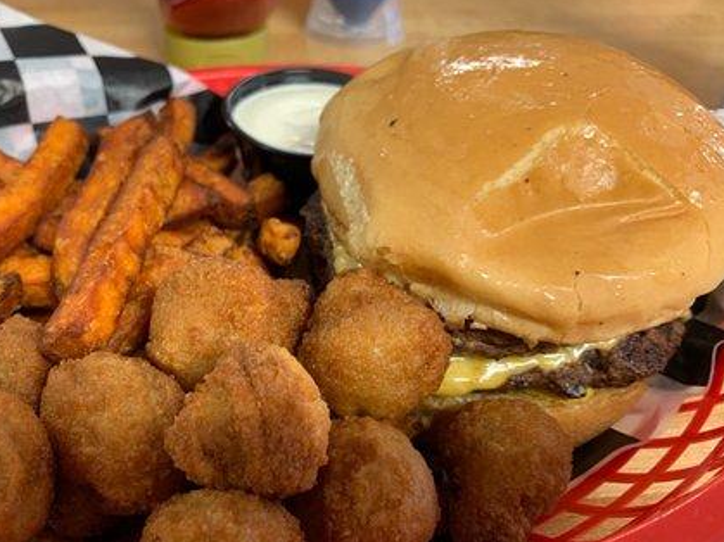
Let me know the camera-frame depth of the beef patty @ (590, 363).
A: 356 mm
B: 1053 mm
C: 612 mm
A
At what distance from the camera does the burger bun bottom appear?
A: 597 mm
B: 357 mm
B
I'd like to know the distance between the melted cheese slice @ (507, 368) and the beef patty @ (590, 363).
21 mm.
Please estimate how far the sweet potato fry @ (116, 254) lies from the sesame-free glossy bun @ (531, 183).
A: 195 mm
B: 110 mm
B
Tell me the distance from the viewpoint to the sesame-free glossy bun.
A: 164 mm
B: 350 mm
B
